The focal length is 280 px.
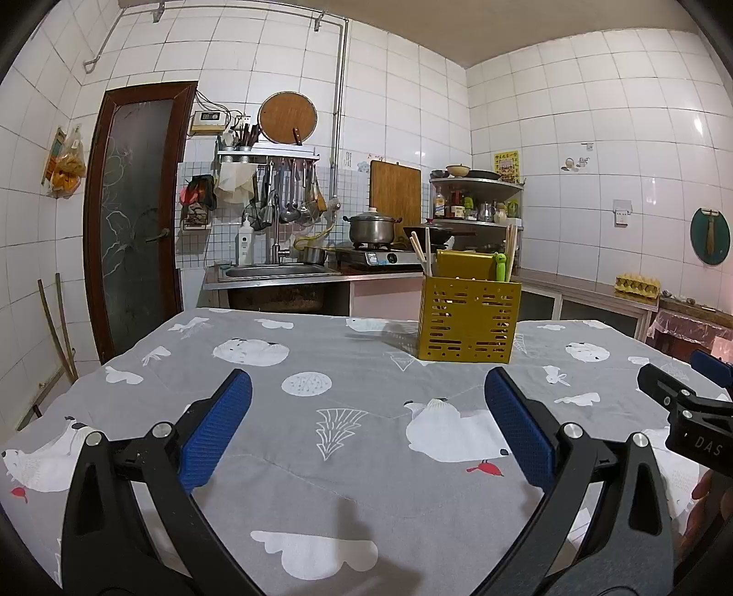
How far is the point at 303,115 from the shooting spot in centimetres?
146.0

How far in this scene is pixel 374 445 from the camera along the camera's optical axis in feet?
0.751

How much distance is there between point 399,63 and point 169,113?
5.673 ft

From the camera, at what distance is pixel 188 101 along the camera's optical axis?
1.100m

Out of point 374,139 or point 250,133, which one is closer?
point 250,133

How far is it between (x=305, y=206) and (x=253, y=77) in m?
0.937

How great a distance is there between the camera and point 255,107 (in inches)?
51.91

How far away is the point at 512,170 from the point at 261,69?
1981 mm

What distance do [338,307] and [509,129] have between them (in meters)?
2.010

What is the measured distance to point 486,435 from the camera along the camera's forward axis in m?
0.236

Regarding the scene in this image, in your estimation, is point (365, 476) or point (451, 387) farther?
point (451, 387)

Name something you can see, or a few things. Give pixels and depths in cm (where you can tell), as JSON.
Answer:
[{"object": "pot", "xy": [371, 227], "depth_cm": 143.7}, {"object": "yellow slotted utensil holder", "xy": [468, 321], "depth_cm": 39.9}, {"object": "brown door", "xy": [137, 206], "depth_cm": 112.3}, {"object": "sink counter", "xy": [275, 273]}]

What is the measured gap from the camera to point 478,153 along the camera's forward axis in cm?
217.0

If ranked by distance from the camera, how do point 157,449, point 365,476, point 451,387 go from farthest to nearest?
point 451,387, point 365,476, point 157,449

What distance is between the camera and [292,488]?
17.0 centimetres

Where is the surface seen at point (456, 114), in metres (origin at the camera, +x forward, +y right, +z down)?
(2.080, 0.803, -1.580)

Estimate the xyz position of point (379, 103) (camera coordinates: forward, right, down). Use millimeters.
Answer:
(1709, 91, -1347)

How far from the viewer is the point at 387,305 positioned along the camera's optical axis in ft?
4.557
